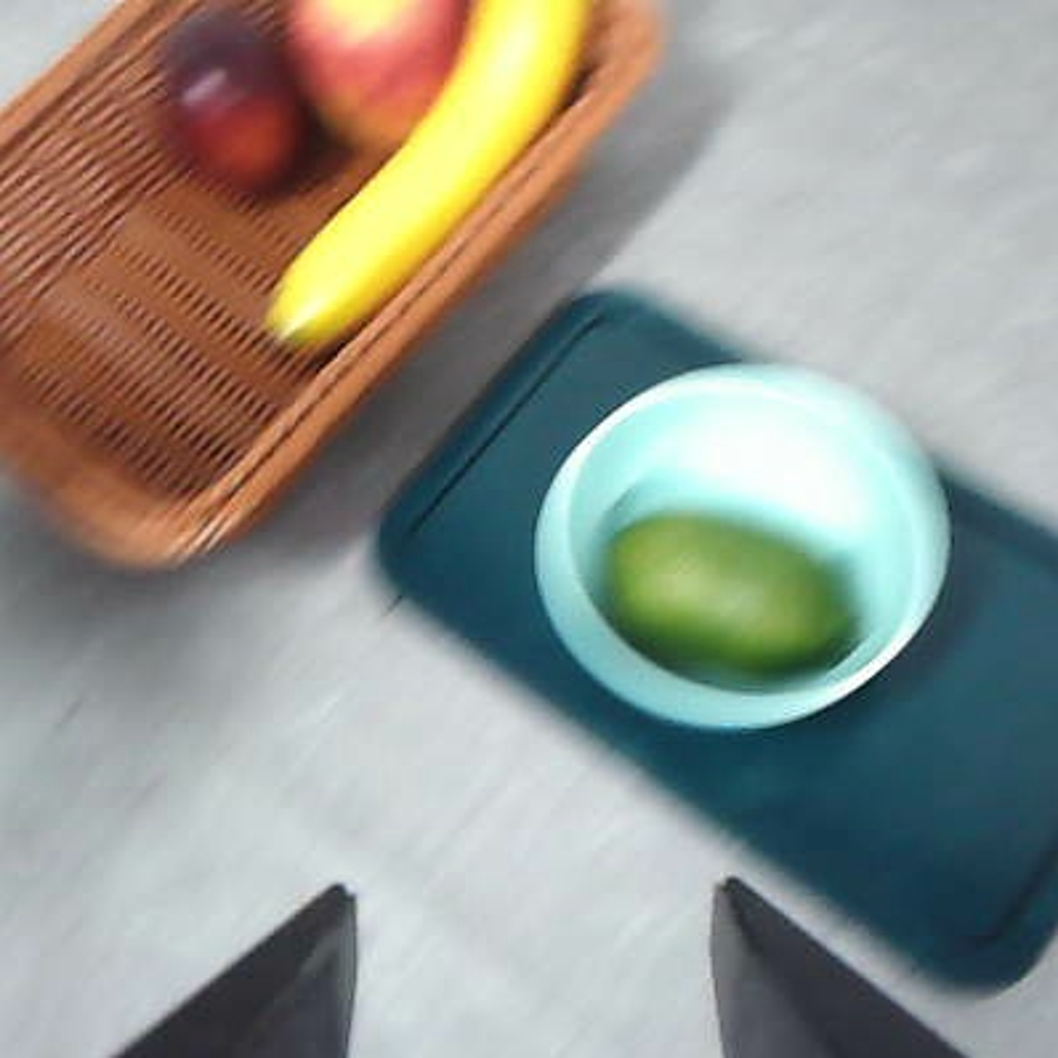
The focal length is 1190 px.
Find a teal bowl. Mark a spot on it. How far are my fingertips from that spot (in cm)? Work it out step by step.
Where the fingertips would meet: pixel (538, 922), depth ≈ 12.3 cm
Teal bowl: pixel (828, 458), depth ≈ 39.5 cm
Ahead = object depth - fingertip depth = 39.5 - 12.3 = 27.2 cm
Right of the fingertips ≈ 9.8 cm
Down from the fingertips ≈ -8.8 cm
Distance = sqrt(ahead^2 + right^2 + down^2) = sqrt(27.2^2 + 9.8^2 + (-8.8)^2) = 30.2 cm
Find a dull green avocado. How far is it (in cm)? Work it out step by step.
Pixel: (729, 596)
Opposite edges: (601, 562), (848, 644)
Size in pixels = sqrt((848 - 601)^2 + (644 - 562)^2) = 260 px
Real size ≈ 8.3 cm
Depth = focal length * real size / size in pixels = 1190 * 8.3 / 260 = 38.0 cm
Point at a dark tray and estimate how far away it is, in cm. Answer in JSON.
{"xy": [1043, 769], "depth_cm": 39.6}
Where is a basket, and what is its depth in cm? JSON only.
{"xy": [107, 322], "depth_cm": 48.4}
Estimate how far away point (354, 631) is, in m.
0.439
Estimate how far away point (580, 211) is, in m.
0.498
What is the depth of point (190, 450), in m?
0.461
